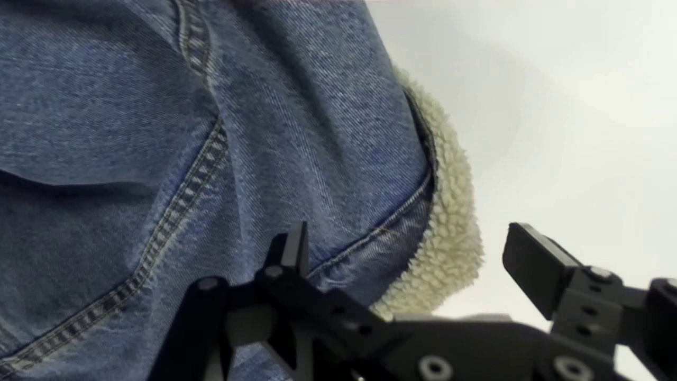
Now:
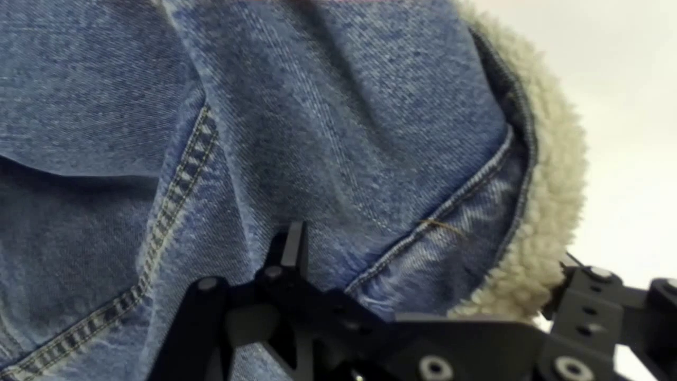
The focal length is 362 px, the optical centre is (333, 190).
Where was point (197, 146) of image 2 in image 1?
[201, 168]
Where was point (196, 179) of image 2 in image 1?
[198, 194]
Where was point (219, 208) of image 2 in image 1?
[216, 216]
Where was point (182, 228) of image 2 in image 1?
[184, 232]
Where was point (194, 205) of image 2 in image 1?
[197, 214]
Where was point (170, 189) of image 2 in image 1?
[173, 201]
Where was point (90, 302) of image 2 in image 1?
[85, 296]
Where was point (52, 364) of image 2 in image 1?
[53, 351]
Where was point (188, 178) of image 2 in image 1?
[191, 193]
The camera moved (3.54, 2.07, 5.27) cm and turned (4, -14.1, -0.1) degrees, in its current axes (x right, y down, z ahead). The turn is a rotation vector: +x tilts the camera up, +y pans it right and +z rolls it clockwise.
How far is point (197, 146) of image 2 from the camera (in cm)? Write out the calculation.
Same point in image 1: (201, 168)
Lens distortion: small
Without the rotation = (201, 168) rotated by (-4, 14.1, 0.1) degrees = (296, 194)
Disparity in x = 296 - 197 = 99 px
Pixels from centre = 296 - 333 = -37 px
Depth = (focal length * move right - pixels from centre * move ahead) / disparity = (362 * 3.54 - (-37) * 5.27) / 99 = (1281.48 - (-194.99)) / 99 = 1476.47 / 99 = 14.9 cm
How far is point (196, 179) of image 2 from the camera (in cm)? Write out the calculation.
Same point in image 1: (198, 194)
Lens distortion: small
Without the rotation = (198, 194) rotated by (-4, 14.1, 0.1) degrees = (292, 218)
Disparity in x = 292 - 196 = 96 px
Pixels from centre = 292 - 333 = -41 px
Depth = (focal length * move right - pixels from centre * move ahead) / disparity = (362 * 3.54 - (-41) * 5.27) / 96 = (1281.48 - (-216.07)) / 96 = 1497.55 / 96 = 15.6 cm
